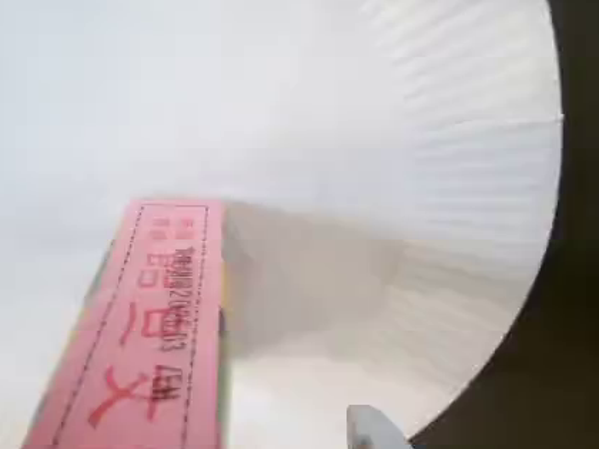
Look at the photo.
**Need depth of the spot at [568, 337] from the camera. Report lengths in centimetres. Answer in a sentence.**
I'd estimate 18.0 cm.

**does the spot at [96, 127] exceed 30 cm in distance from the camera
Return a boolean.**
false

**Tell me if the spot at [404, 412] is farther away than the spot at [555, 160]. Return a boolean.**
true

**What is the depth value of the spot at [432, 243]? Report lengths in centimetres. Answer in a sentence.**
It's roughly 16.0 cm from the lens.

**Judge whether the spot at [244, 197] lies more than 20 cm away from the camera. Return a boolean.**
false

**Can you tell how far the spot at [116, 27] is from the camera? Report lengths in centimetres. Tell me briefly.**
Depth: 14.0 cm.

